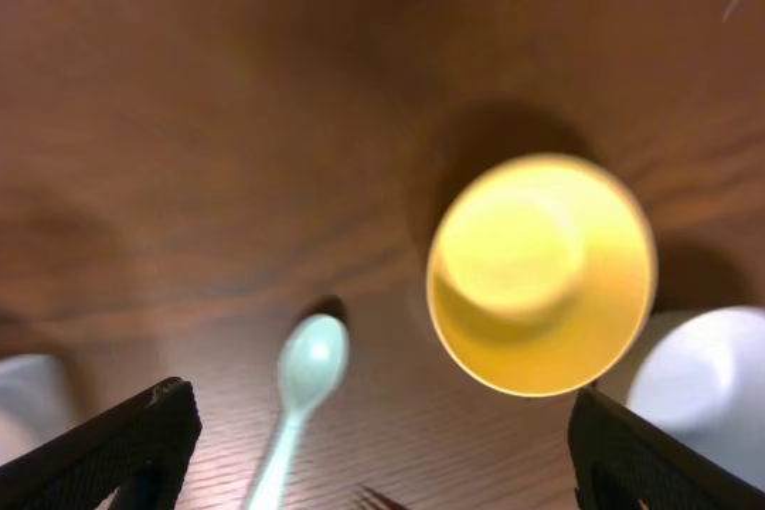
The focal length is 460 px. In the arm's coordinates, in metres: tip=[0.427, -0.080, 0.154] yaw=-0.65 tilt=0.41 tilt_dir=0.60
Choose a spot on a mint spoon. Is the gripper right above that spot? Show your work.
Mint spoon: at (299, 383)
Going straight down, the gripper lands at: (337, 301)
Error right in the image ~ -0.021 m
Error up in the image ~ -0.046 m
Image right, in the arm's axes = (cos(yaw), sin(yaw)) = (cos(-0.65), sin(-0.65)) = (0.796, -0.605)
Image up, in the arm's axes = (-sin(yaw), cos(yaw)) = (0.605, 0.796)
Move = error right * image right + error up * image up = -0.021 * (0.796, -0.605) + (-0.046) * (0.605, 0.796) = (-0.045, -0.024) m
Goal = tip + move = (0.427, -0.080) + (-0.045, -0.024) = (0.382, -0.104) m
Distance to move = sqrt((-0.045)**2 + (-0.024)**2) = 0.051 m
Lined up (within 0.02 m)? 0.051 >= 0.02, so no
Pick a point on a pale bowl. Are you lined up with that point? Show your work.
Pale bowl: at (714, 397)
Going straight down, the gripper lands at: (337, 301)
Error right in the image ~ 0.244 m
Error up in the image ~ -0.065 m
Image right, in the arm's axes = (cos(yaw), sin(yaw)) = (cos(-0.65), sin(-0.65)) = (0.796, -0.605)
Image up, in the arm's axes = (-sin(yaw), cos(yaw)) = (0.605, 0.796)
Move = error right * image right + error up * image up = 0.244 * (0.796, -0.605) + (-0.065) * (0.605, 0.796) = (0.155, -0.199) m
Goal = tip + move = (0.427, -0.080) + (0.155, -0.199) = (0.582, -0.279) m
Distance to move = sqrt(0.155**2 + (-0.199)**2) = 0.252 m
Lined up (within 0.02 m)? 0.252 >= 0.02, so no
